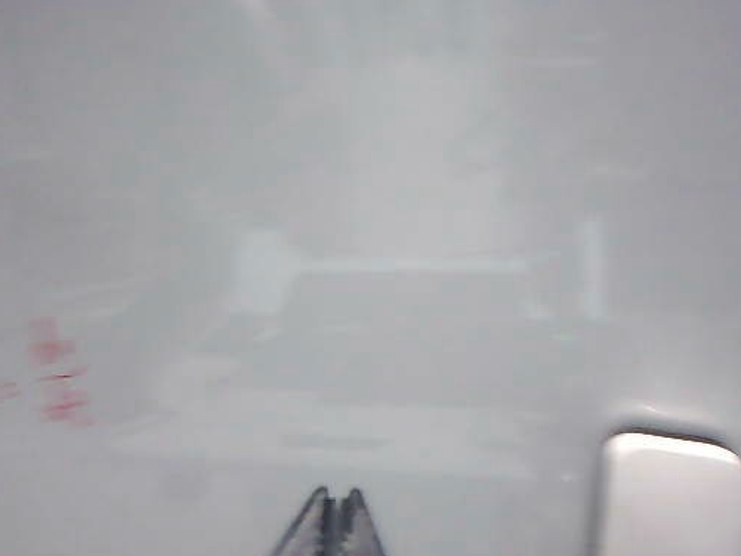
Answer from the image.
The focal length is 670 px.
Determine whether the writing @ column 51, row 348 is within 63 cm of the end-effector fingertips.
yep
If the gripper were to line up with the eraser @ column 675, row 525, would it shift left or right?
right
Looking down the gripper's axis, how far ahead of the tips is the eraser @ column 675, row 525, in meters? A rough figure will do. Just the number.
0.15
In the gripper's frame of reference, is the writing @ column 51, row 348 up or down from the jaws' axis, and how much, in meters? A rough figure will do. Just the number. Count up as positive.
-0.16
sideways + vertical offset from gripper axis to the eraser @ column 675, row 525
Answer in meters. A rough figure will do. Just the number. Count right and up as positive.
0.14, -0.20
